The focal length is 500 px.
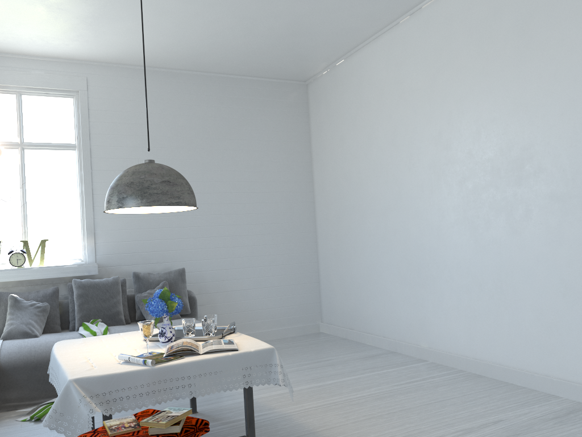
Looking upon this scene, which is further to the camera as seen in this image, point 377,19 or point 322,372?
point 377,19

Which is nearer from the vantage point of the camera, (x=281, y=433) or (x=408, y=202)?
(x=281, y=433)

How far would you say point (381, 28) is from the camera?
18.7 feet

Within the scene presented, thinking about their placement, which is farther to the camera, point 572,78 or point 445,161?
point 445,161

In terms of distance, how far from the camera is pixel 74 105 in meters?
6.12

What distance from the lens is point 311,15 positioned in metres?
5.26

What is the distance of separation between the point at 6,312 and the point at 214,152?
313 cm

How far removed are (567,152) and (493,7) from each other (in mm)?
1494

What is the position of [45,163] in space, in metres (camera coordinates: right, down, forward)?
(-2.91, -0.77, 5.97)

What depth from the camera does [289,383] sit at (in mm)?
2911

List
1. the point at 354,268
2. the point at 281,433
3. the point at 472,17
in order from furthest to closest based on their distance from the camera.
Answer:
the point at 354,268
the point at 472,17
the point at 281,433

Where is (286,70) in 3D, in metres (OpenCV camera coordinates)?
(-0.06, -2.15, 6.90)

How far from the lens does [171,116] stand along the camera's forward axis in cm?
659

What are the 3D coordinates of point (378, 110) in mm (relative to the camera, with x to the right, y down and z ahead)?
(1031, -1378, 5915)

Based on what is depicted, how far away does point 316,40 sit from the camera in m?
5.92

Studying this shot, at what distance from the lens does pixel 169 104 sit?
6582 mm

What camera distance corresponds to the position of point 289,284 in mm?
7196

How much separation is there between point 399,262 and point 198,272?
2622 mm

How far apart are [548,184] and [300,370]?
2918 millimetres

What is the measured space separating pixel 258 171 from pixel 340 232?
56.4 inches

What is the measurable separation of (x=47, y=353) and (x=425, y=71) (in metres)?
4.58

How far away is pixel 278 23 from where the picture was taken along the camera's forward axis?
5.42 meters

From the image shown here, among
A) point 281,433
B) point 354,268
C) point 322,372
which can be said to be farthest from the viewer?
point 354,268
